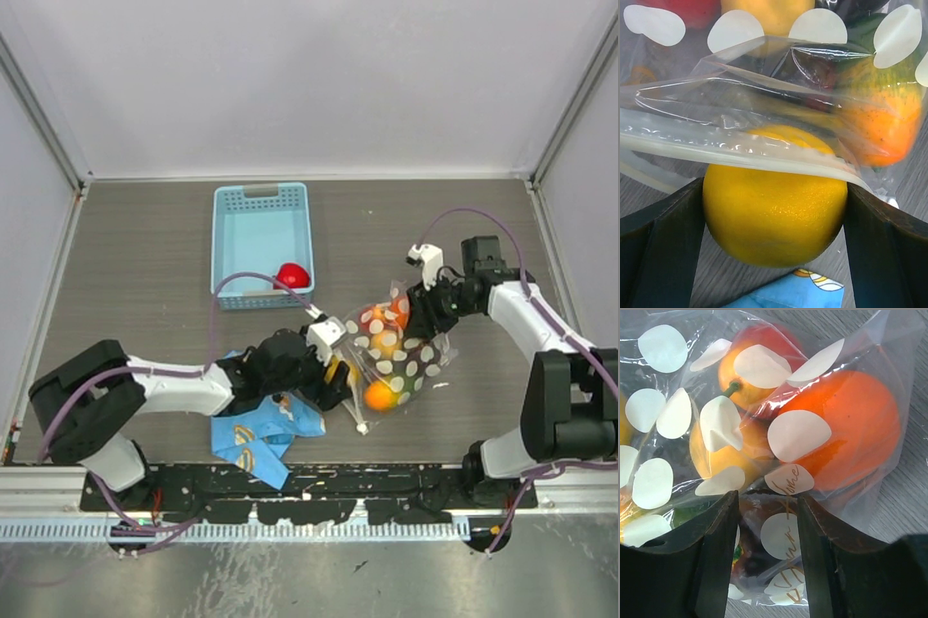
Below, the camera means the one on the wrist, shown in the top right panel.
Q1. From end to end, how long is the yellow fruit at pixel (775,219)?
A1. roughly 6.5 cm

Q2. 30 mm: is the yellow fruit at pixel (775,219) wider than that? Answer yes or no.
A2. yes

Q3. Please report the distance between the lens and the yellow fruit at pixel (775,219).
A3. roughly 10.7 cm

